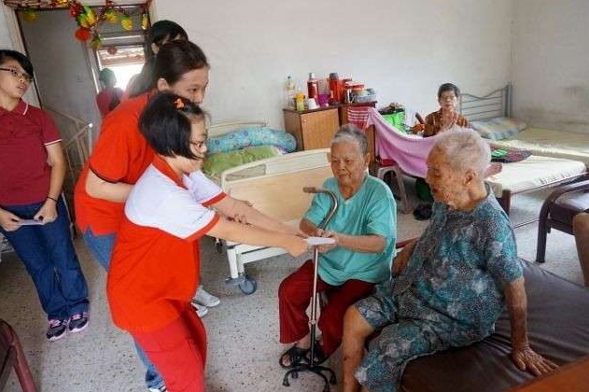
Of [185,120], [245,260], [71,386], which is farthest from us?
[245,260]

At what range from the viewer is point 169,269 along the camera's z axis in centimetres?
128

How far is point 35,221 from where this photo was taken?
2.19m

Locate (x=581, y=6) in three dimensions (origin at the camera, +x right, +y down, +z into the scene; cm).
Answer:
(299, -198, 419)

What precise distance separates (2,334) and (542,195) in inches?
167

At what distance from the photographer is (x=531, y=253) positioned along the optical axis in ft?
9.28

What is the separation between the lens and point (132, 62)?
25.3ft

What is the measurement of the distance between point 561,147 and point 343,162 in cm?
322

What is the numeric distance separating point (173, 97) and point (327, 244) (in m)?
0.77

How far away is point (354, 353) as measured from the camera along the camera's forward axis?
1533 mm

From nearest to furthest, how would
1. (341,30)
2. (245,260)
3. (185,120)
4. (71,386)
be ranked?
(185,120)
(71,386)
(245,260)
(341,30)

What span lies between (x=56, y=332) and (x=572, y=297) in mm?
2672

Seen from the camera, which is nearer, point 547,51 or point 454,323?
point 454,323

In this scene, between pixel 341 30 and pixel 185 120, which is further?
pixel 341 30

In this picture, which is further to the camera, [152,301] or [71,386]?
[71,386]

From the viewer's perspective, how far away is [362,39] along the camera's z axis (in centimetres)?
441

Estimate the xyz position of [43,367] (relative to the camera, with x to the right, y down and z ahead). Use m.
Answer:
(-1.34, 0.91, 2.14)

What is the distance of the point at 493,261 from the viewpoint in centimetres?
127

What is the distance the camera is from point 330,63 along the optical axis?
14.3 feet

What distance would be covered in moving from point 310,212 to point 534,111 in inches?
172

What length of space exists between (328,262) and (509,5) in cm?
475

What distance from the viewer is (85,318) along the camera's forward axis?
8.14 feet

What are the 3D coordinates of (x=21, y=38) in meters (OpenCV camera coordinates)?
(-2.40, -1.38, 3.51)
